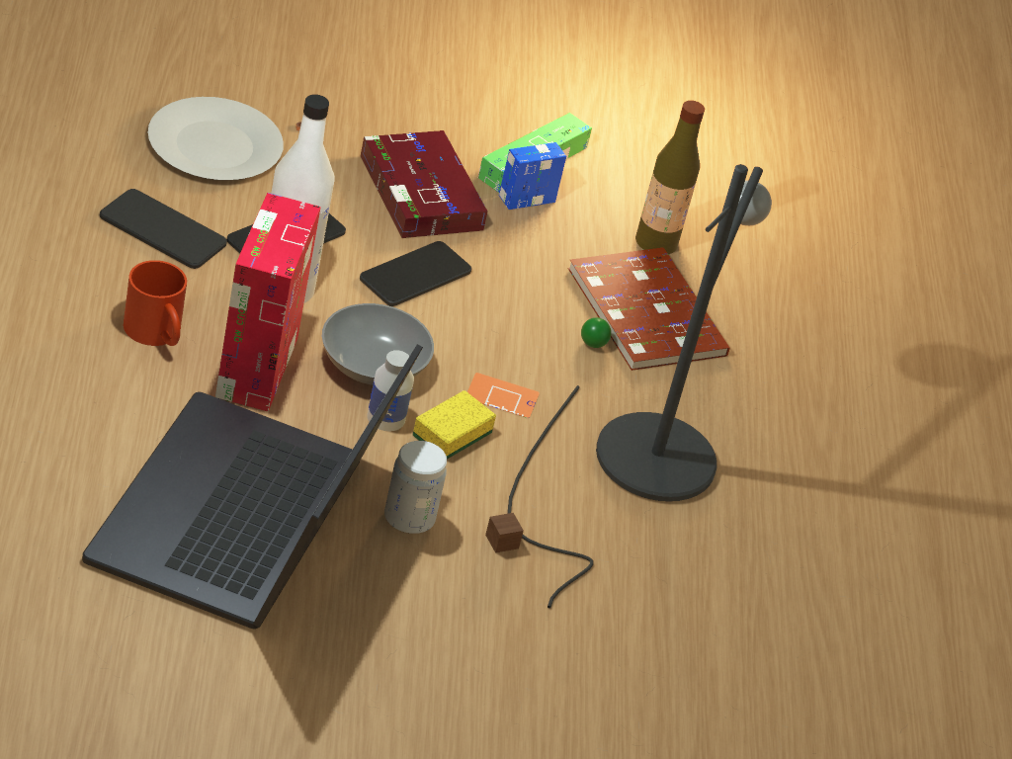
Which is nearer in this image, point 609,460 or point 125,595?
point 125,595

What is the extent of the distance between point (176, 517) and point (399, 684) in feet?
1.129

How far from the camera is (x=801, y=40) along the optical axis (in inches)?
172.51

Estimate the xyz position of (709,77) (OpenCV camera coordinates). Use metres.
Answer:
(0.303, -0.450, 4.260)

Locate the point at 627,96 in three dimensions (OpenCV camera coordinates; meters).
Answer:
(0.177, -0.415, 4.186)

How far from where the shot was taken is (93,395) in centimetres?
350.4

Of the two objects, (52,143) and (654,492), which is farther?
(52,143)

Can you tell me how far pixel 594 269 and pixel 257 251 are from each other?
0.591m

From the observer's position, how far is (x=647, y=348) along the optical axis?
373.9cm

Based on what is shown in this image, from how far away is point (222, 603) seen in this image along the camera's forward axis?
3.268 meters

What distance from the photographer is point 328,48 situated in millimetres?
4139

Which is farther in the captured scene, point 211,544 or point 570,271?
point 570,271

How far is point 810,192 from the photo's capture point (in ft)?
13.420

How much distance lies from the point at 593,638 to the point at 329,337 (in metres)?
0.558

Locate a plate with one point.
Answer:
(215, 137)

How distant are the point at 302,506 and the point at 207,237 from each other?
508 millimetres

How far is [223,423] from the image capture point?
3.492 metres

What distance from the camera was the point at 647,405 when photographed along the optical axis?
12.067 feet
